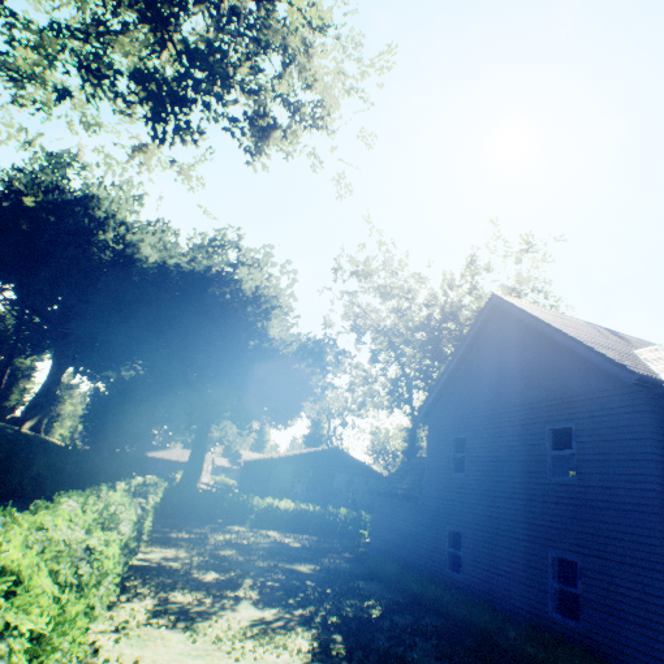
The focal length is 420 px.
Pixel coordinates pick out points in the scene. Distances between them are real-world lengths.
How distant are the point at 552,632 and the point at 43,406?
47757mm

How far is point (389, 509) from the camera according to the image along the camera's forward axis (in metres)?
20.8

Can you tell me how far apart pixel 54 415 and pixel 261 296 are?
5733cm

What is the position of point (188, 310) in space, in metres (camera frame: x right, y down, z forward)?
(-12.74, -1.86, 36.99)

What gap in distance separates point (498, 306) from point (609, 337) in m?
3.96

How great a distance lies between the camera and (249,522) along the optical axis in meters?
28.1

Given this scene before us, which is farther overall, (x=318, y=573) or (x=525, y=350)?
(x=318, y=573)

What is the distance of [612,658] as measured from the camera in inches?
366

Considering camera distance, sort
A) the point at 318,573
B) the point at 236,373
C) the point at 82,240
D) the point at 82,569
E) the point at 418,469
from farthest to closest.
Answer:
1. the point at 82,240
2. the point at 236,373
3. the point at 418,469
4. the point at 318,573
5. the point at 82,569

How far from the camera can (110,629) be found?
26.4 ft

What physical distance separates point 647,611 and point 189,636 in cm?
976

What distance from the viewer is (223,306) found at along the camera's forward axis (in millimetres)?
35735

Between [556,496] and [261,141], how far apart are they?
40.6ft

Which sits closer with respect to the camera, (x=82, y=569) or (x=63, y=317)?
(x=82, y=569)

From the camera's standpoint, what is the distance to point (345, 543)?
26855 mm

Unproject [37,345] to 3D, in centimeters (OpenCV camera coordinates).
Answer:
(-3380, 162, 4783)

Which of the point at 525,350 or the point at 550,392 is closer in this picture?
the point at 550,392

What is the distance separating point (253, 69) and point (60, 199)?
4018 cm

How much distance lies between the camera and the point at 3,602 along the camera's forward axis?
8.75 ft

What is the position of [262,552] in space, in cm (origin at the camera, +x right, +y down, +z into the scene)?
(-317, 1007, 1880)

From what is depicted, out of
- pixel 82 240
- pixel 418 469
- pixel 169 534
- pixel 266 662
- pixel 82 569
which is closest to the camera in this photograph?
pixel 82 569

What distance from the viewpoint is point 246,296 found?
3853 cm

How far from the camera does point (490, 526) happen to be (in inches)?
549
